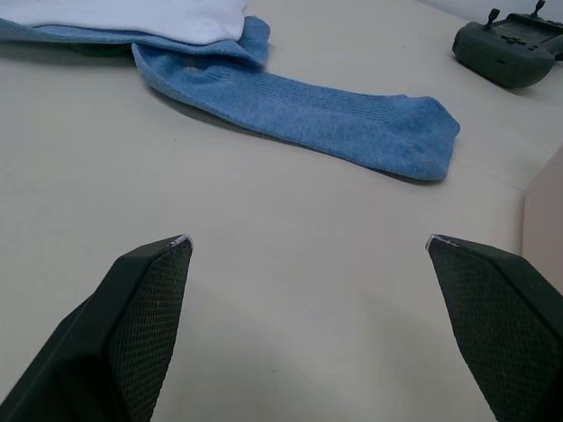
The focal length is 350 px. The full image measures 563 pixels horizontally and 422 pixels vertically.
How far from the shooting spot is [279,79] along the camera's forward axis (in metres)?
0.25

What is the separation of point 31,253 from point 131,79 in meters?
0.13

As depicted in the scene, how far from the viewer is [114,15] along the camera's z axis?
24.2cm

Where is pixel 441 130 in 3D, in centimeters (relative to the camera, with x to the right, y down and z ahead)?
(11.2, -5.6, 24.6)

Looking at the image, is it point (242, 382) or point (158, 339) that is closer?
point (158, 339)

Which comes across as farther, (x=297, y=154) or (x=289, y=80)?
(x=289, y=80)

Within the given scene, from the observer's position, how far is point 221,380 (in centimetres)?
10.2

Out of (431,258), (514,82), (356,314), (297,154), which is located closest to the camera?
(431,258)

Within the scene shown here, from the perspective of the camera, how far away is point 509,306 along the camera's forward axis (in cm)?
6.7

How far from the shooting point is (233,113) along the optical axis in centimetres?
21.0

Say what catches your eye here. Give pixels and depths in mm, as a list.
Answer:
- blue sock (309, 109): 232 mm

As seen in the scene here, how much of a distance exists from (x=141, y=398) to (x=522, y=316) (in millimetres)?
72

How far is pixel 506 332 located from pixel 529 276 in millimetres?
12

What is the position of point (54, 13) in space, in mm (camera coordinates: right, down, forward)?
(-150, -131, 230)

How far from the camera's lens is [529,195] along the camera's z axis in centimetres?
19.6

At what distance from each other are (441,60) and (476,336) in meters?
0.38

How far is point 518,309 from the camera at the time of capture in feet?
0.21

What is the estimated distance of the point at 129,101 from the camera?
20.6 cm
